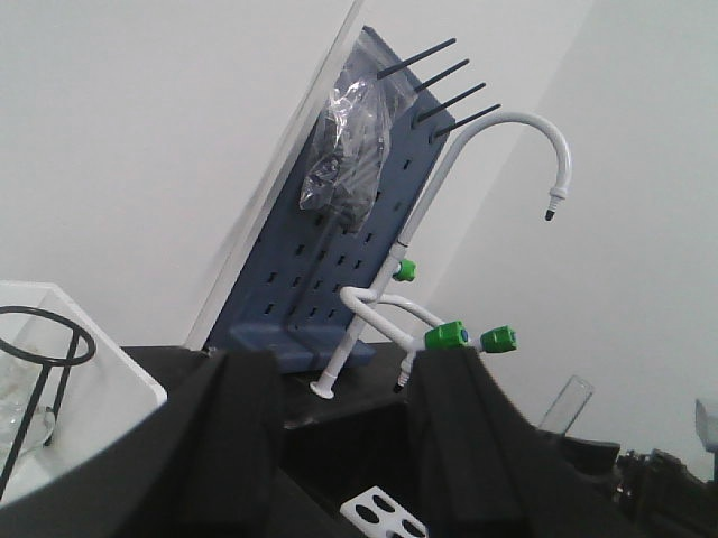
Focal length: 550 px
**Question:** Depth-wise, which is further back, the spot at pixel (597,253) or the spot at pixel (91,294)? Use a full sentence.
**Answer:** Between the spot at pixel (597,253) and the spot at pixel (91,294), the object deeper in the scene is the spot at pixel (597,253).

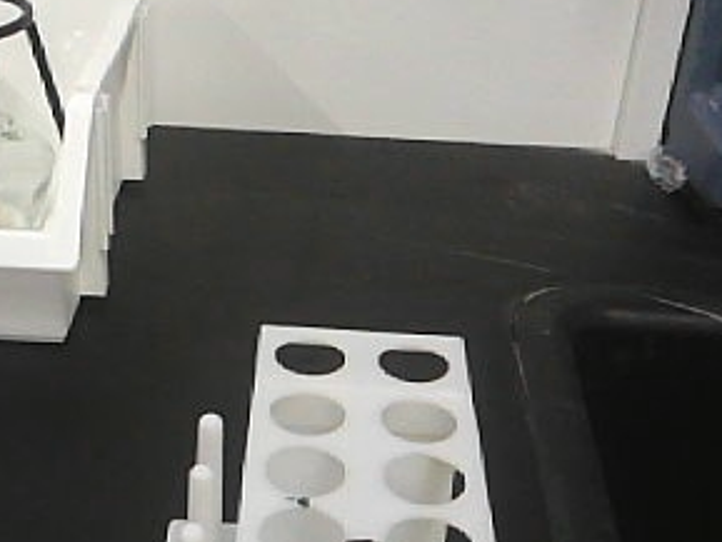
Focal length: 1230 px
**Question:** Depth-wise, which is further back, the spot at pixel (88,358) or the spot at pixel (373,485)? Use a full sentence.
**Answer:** Between the spot at pixel (88,358) and the spot at pixel (373,485), the object deeper in the scene is the spot at pixel (88,358).

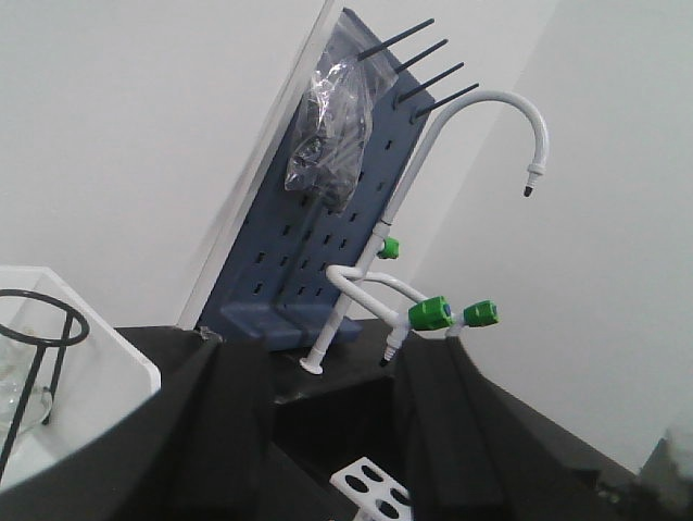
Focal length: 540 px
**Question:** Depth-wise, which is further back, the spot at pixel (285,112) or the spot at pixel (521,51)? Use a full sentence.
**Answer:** Between the spot at pixel (285,112) and the spot at pixel (521,51), the object deeper in the scene is the spot at pixel (521,51).

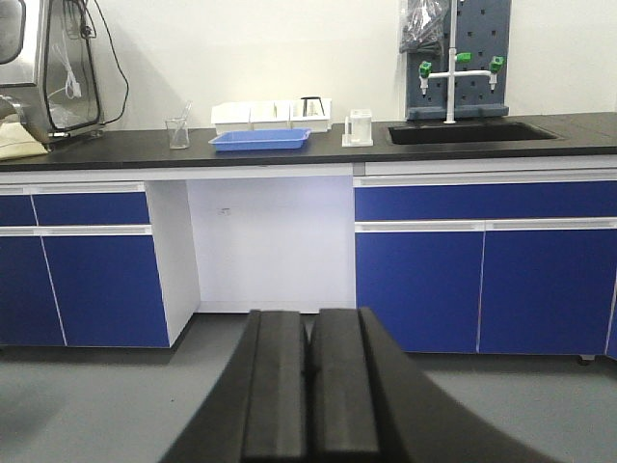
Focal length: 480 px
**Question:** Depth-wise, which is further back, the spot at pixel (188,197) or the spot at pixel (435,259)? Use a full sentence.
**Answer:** Between the spot at pixel (188,197) and the spot at pixel (435,259), the object deeper in the scene is the spot at pixel (188,197).

